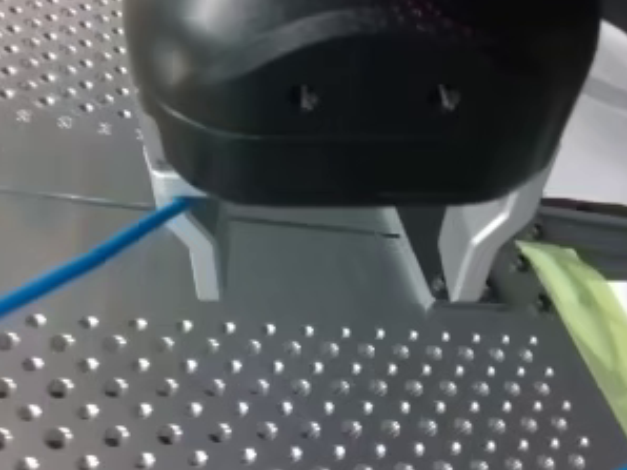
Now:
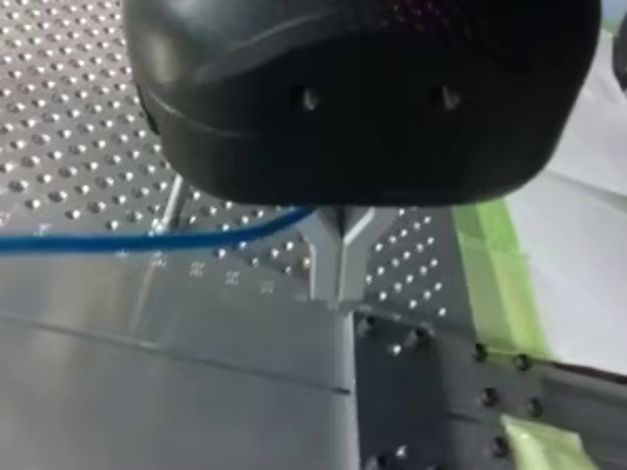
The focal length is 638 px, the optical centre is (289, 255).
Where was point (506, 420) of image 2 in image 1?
[519, 244]
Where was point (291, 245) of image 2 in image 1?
hidden
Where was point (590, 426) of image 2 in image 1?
[578, 244]
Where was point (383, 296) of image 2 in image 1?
hidden
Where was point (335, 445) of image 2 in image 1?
[401, 275]
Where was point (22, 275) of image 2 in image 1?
[103, 163]
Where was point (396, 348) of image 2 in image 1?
hidden
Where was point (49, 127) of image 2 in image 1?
[72, 34]
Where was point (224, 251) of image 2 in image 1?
hidden
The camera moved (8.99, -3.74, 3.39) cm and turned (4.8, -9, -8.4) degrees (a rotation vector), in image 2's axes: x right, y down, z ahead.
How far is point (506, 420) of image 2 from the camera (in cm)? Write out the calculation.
Match in image 1: (519, 244)
Lens distortion: small
With the camera's turn undone = (519, 244) rotated by (-4.8, 9, 8.4) degrees = (636, 343)
Shift in x = 636 − 506 = 130 px
Pixels from centre = 636 − 289 = 347 px
Depth = (focal length × move right − pixels from centre × move ahead) / shift = (638 × 8.99 − 347 × 3.39) / 130 = (5735.62 − 1176.33) / 130 = 4559.29 / 130 = 35.1 cm
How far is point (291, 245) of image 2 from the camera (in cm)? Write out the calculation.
Match in image 1: hidden, so can't triangulate
Estimated depth ≈ 38.0 cm
